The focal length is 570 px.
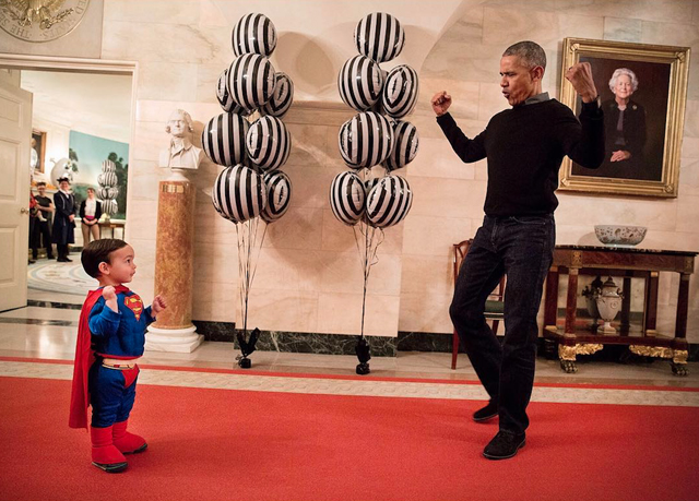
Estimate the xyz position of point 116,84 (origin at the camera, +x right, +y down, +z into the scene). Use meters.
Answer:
(-4.43, -3.16, 10.79)

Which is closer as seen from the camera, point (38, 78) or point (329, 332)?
point (329, 332)

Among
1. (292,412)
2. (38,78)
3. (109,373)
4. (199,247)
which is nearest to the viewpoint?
(109,373)

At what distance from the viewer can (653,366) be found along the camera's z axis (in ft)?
14.9

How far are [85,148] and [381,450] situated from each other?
14.3 meters

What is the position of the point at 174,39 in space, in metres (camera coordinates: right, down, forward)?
(-1.39, -1.67, 4.49)

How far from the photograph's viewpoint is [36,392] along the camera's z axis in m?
2.76

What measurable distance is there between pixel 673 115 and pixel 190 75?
3.95 meters

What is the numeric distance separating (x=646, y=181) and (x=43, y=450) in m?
4.64

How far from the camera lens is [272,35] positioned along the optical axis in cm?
358

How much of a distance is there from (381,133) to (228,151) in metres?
0.93

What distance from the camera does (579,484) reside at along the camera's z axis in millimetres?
1990

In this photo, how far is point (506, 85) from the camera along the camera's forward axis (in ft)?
7.41

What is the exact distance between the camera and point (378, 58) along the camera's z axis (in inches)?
140

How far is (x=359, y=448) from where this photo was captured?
225cm

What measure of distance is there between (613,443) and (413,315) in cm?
231

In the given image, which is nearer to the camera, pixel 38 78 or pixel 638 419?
pixel 638 419

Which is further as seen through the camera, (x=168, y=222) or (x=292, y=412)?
(x=168, y=222)

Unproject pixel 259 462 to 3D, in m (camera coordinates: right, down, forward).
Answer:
(-0.33, 0.77, 2.05)

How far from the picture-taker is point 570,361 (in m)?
4.15

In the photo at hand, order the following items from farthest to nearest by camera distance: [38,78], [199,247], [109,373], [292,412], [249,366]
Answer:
[38,78] → [199,247] → [249,366] → [292,412] → [109,373]

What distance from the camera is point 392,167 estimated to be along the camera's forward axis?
12.1ft

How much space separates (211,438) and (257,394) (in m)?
0.70
